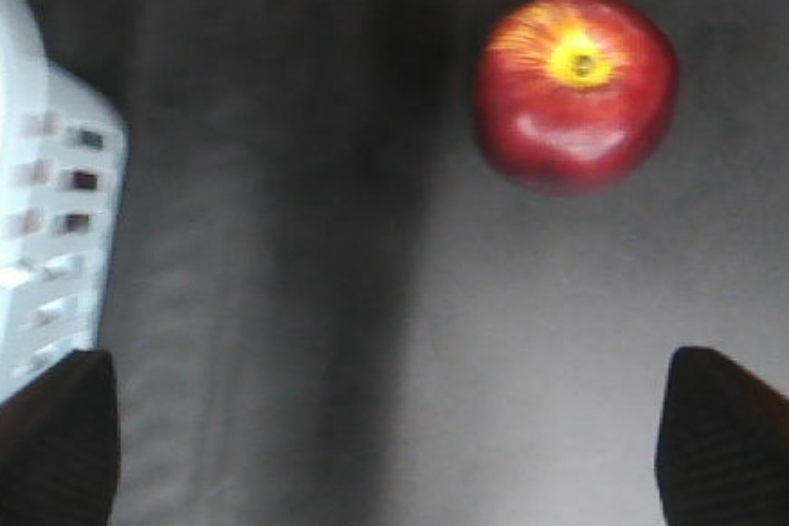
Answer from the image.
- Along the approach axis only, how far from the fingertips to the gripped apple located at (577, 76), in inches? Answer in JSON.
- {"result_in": 8.0}
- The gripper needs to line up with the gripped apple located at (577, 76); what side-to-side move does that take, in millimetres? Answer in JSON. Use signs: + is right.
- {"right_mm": 66}
